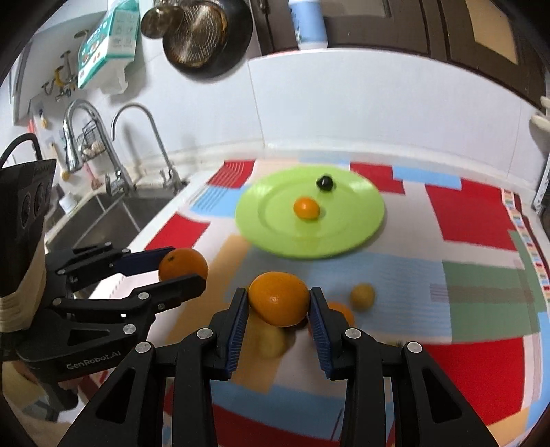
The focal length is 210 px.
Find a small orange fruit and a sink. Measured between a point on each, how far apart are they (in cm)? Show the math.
Small orange fruit: pixel (307, 208), depth ≈ 27.6 cm
Sink: pixel (103, 213), depth ≈ 52.8 cm
Difference in the image plane ≈ 62.5 cm
Depth difference = 52.8 − 27.6 = 25.2 cm
Total distance = √(difference in the image plane² + depth difference²) = √(62.5² + 25.2²) = 67.4 cm
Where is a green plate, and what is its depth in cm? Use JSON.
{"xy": [357, 220], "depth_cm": 27.0}
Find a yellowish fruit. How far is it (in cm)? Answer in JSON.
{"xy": [362, 296], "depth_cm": 18.0}
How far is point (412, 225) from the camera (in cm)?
26.1
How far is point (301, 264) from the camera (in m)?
0.24
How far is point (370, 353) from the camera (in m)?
0.06
